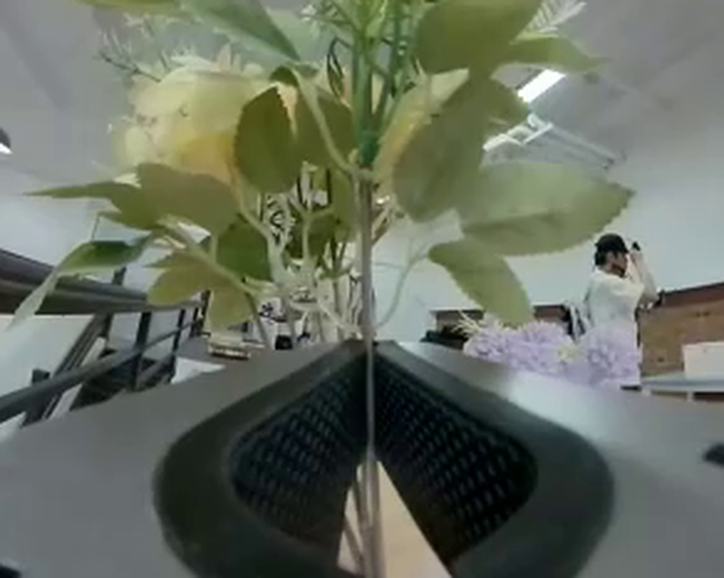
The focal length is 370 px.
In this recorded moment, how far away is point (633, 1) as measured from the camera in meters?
1.83

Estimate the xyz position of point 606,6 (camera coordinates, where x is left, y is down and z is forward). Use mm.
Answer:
(-1908, -1967, 1949)

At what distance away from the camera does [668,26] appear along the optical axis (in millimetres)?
1925

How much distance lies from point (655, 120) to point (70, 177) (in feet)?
27.13

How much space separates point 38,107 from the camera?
4.44 meters

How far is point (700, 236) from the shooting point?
261.0 cm

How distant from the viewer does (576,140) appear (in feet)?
9.88

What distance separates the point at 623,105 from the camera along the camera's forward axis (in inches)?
111.94

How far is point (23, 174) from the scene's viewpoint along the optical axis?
188.80 inches

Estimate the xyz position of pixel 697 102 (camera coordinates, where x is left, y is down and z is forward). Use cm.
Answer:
(-307.7, -140.5, 239.6)

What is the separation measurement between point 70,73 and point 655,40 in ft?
22.28

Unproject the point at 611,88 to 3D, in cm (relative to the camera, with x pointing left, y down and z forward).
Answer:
(-230.9, -165.3, 266.1)

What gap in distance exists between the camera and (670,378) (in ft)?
7.84

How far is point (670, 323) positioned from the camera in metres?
2.97
